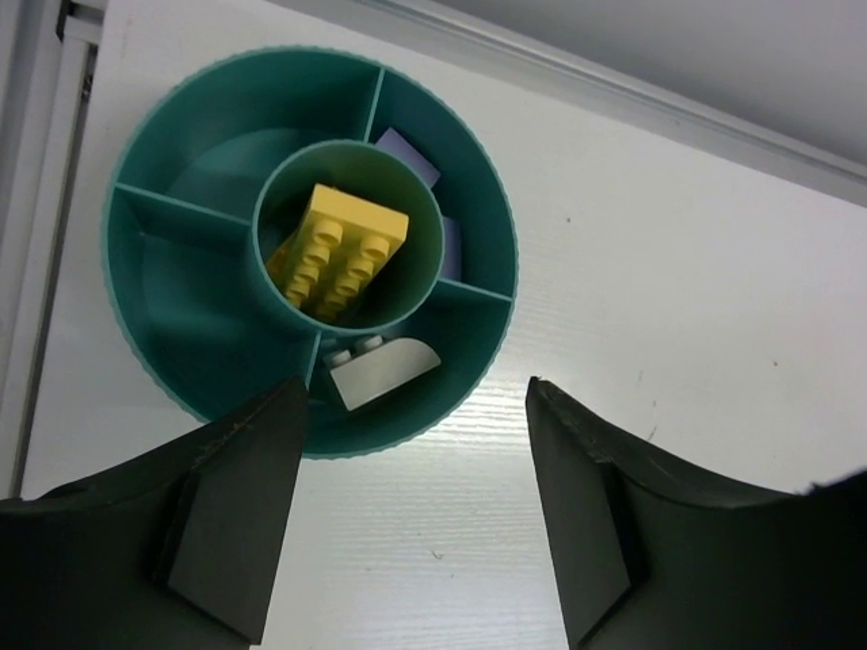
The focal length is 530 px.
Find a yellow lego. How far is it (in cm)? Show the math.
Location: (347, 236)
Edge pixels: (298, 228), (374, 275)
Size in the image = √((374 - 298)² + (275 - 228)²) = 89 px
Actual size ≈ 3.0 cm
Depth = focal length · actual size / size in the image = 530 · 3.0 / 89 = 17.9 cm
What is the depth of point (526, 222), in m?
0.332
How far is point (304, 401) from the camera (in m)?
0.150
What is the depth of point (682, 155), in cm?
38.6
